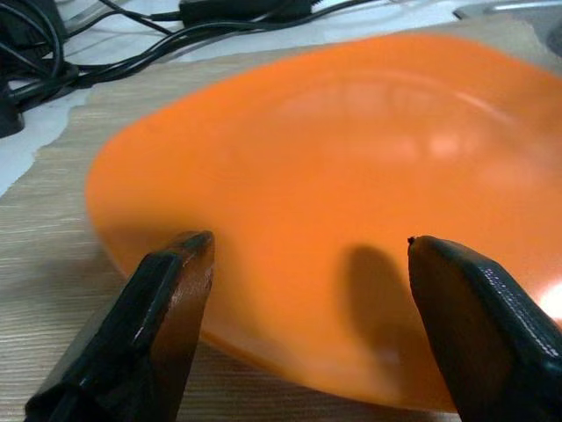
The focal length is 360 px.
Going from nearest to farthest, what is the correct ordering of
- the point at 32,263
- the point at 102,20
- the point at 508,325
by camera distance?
the point at 508,325, the point at 32,263, the point at 102,20

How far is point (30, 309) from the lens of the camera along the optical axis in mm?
130

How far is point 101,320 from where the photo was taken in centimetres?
6.1

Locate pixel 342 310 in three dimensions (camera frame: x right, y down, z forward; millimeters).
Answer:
(17, 27, 100)

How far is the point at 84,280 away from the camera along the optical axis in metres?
0.135

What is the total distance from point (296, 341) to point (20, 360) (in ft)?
0.308

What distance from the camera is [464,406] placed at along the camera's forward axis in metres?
0.072

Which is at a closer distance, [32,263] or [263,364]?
[263,364]

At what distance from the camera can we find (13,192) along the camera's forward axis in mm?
192

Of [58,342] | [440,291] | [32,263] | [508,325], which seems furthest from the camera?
[32,263]

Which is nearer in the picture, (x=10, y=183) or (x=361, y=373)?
(x=361, y=373)

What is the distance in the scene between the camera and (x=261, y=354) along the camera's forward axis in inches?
3.62

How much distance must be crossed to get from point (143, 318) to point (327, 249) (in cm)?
6.8

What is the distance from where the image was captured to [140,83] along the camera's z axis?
0.278 meters

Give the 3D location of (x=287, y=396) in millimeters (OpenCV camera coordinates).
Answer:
(1, 47, 91)

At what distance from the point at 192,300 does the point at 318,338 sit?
3.6cm

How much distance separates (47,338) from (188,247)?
0.254 feet

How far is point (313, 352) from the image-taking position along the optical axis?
0.091m

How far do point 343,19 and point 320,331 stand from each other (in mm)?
337

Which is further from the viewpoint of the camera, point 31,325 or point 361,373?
point 31,325

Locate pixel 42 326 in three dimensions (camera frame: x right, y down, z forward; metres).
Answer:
(-0.085, 0.039, 0.124)

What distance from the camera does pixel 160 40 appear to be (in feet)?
1.046
